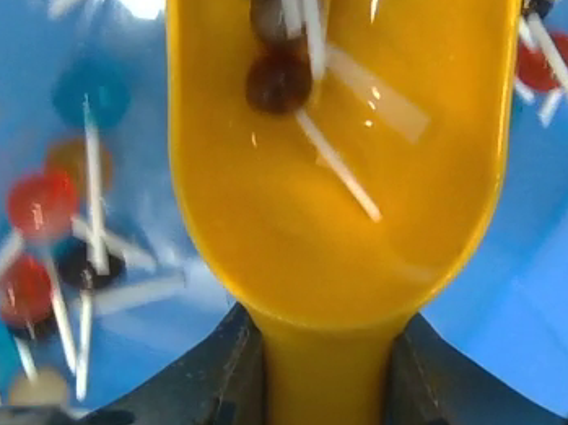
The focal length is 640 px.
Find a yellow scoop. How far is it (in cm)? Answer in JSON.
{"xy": [329, 279], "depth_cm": 11.3}
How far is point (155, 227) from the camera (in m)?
0.232
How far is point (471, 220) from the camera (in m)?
0.112
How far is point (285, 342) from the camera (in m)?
0.108
